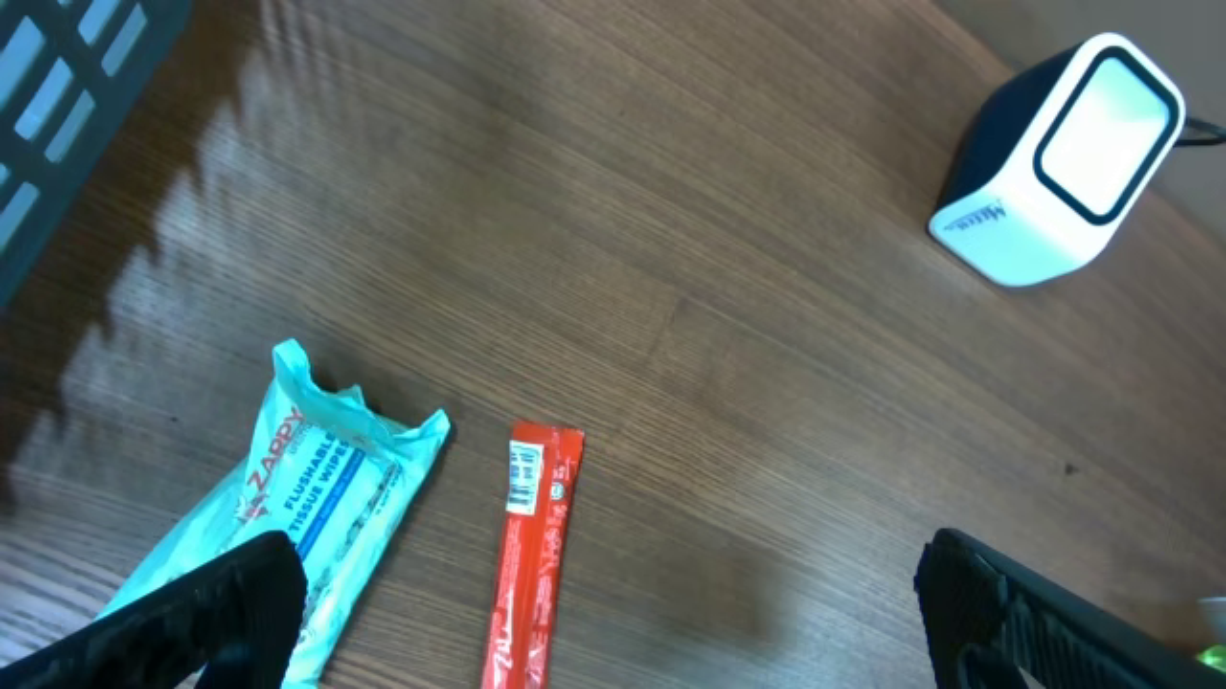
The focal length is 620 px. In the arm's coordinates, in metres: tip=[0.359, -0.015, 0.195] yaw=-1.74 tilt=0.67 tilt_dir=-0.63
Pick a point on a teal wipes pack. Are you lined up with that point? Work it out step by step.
Teal wipes pack: pixel (326, 481)
Going straight down, the gripper lands at: (464, 472)
Error right in the picture ≈ -0.057 m
Error up in the picture ≈ -0.001 m
Picture right, in the arm's axes = (cos(yaw), sin(yaw)) = (cos(-1.74), sin(-1.74)) = (-0.168, -0.986)
Picture up, in the arm's axes = (-sin(yaw), cos(yaw)) = (0.986, -0.168)
Move = error right × picture right + error up × picture up = -0.057 × (-0.168, -0.986) + (-0.001) × (0.986, -0.168) = (0.009, 0.056) m
Target = tip + move = (0.359, -0.015) + (0.009, 0.056) = (0.368, 0.041) m
Distance to move = √(0.009² + 0.056²) = 0.057 m
Lined up (within 0.02 m)? 0.057 ≥ 0.02, so no
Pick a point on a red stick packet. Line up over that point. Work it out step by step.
Red stick packet: pixel (546, 448)
Going straight down, the gripper lands at: (464, 472)
Error right in the picture ≈ 0.037 m
Error up in the picture ≈ 0.011 m
Picture right, in the arm's axes = (cos(yaw), sin(yaw)) = (cos(-1.74), sin(-1.74)) = (-0.168, -0.986)
Picture up, in the arm's axes = (-sin(yaw), cos(yaw)) = (0.986, -0.168)
Move = error right × picture right + error up × picture up = 0.037 × (-0.168, -0.986) + 0.011 × (0.986, -0.168) = (0.005, -0.038) m
Target = tip + move = (0.359, -0.015) + (0.005, -0.038) = (0.364, -0.053) m
Distance to move = √(0.005² + (-0.038)²) = 0.038 m
Lined up to begin with (within 0.02 m)? 0.038 ≥ 0.02, so no
